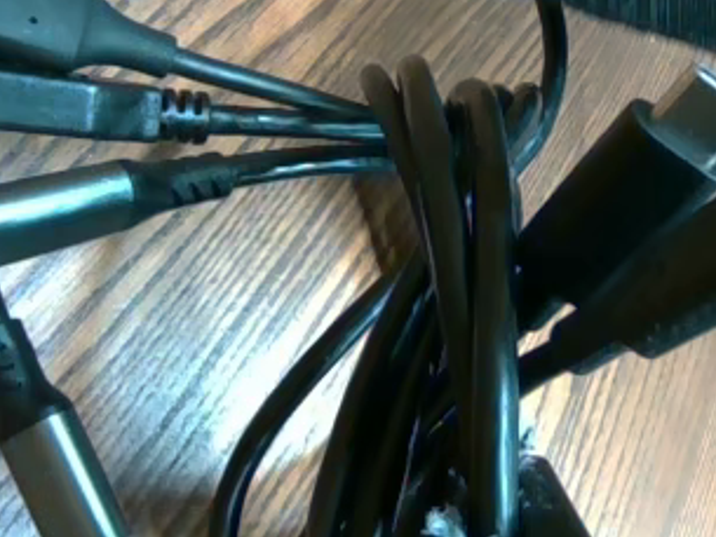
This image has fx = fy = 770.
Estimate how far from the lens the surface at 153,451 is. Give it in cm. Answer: approximately 14.9 cm
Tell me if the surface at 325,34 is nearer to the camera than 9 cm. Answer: no
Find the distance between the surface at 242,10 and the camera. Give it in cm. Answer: approximately 15.4 cm
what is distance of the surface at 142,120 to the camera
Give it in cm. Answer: approximately 11.7 cm
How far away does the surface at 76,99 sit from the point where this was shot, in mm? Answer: approximately 113 mm
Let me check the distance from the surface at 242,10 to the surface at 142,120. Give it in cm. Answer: approximately 4.7 cm
